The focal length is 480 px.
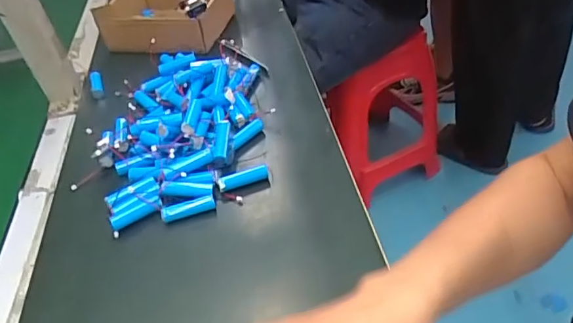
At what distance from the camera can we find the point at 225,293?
1.770 ft

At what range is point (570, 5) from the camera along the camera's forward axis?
1188 mm

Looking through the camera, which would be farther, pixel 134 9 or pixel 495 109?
pixel 495 109

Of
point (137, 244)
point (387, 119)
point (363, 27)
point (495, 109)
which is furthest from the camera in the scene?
point (387, 119)

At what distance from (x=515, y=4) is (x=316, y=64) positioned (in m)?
0.489

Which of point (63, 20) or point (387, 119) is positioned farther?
point (387, 119)

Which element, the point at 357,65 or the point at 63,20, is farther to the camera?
the point at 63,20

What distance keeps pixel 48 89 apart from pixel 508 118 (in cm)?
122.5

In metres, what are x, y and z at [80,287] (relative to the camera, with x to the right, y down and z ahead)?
(-0.191, 0.117, 0.447)

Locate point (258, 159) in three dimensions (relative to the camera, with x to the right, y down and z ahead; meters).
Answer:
(-0.029, -0.002, 0.506)

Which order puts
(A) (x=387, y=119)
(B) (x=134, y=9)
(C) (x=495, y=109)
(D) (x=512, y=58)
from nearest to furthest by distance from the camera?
(B) (x=134, y=9) → (D) (x=512, y=58) → (C) (x=495, y=109) → (A) (x=387, y=119)

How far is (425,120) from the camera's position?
136.9cm

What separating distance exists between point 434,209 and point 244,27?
31.87 inches

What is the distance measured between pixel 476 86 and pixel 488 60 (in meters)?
0.089

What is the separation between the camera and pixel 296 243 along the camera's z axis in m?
0.568

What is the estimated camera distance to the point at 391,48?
1.162m

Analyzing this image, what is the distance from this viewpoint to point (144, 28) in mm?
682

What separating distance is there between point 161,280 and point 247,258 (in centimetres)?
10.0

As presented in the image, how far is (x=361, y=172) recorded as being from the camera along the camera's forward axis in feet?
4.304

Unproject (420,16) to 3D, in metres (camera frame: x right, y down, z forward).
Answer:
(0.324, -0.351, 1.167)

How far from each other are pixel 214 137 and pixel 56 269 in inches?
7.84

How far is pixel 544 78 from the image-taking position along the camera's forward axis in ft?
4.333

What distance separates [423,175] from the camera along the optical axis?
137.8 cm
